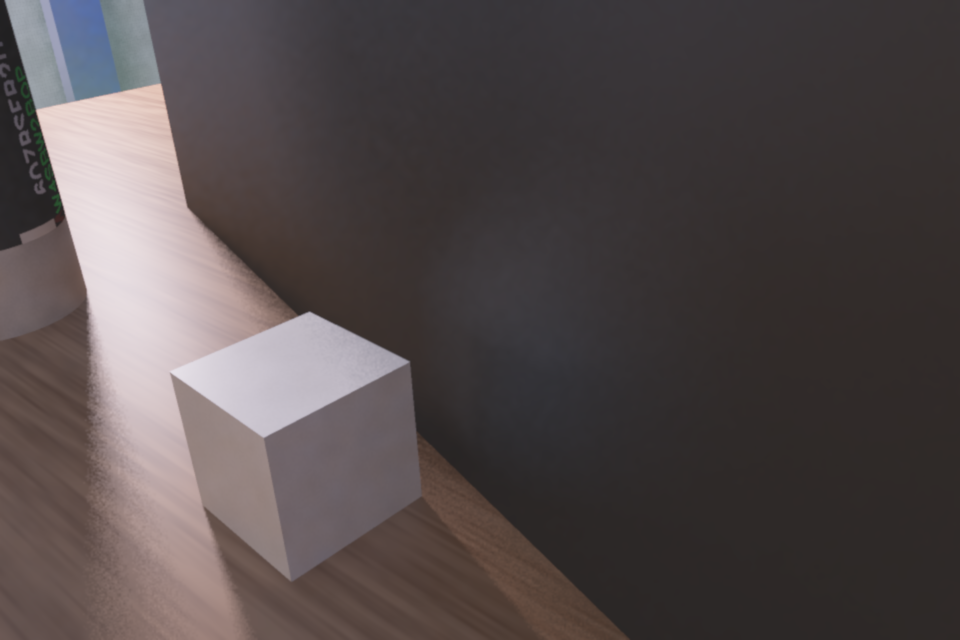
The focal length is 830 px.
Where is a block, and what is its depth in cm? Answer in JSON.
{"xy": [300, 438], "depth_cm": 22.0}
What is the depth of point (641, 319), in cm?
17.1
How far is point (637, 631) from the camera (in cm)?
20.7
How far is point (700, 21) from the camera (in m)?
0.14
